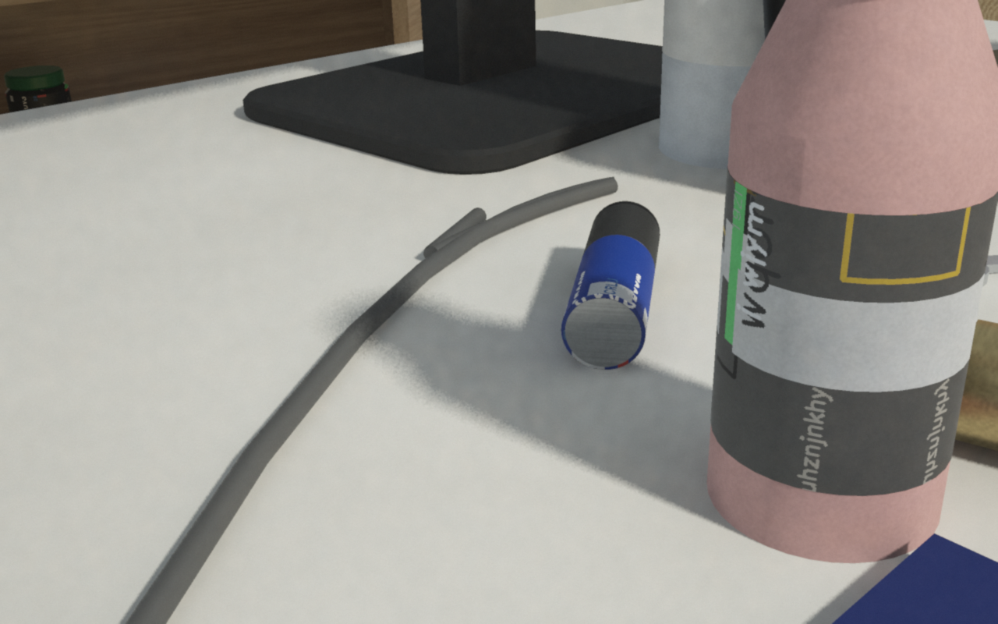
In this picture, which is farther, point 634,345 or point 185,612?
point 634,345

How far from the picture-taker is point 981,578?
18.2 cm

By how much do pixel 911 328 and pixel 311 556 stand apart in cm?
11.6

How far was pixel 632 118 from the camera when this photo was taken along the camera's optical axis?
0.47 meters

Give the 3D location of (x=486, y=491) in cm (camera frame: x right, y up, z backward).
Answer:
(-0.3, -3.7, -22.1)

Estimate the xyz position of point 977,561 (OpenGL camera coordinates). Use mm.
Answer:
(84, -44, -186)

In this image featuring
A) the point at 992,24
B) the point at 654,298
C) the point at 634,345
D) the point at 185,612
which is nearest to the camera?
the point at 185,612

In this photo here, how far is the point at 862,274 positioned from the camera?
17.3cm

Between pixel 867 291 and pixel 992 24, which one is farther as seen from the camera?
pixel 992 24

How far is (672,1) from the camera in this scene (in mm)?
407

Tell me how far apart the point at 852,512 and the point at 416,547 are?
0.08 meters

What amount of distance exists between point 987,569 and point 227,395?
171 millimetres

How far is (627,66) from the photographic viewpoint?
541mm

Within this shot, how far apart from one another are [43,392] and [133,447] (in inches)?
1.61

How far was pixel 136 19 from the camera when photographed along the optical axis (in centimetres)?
126.3

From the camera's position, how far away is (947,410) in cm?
18.9

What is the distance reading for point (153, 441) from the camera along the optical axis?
0.795 feet
